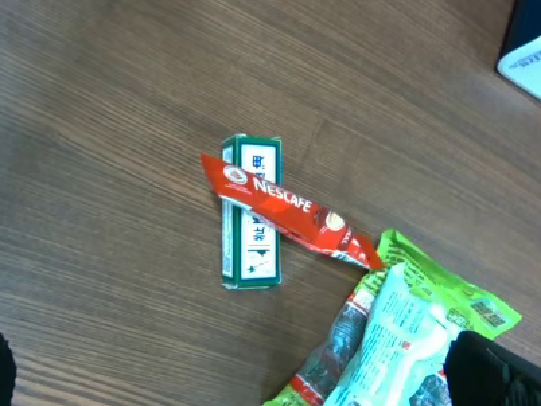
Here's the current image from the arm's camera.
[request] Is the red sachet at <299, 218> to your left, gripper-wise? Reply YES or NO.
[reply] NO
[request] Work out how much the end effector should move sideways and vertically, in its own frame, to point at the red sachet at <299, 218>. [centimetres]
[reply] 4.3 cm right, 6.2 cm down.
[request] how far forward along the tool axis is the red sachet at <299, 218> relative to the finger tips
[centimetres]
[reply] Roughly 17.8 cm.
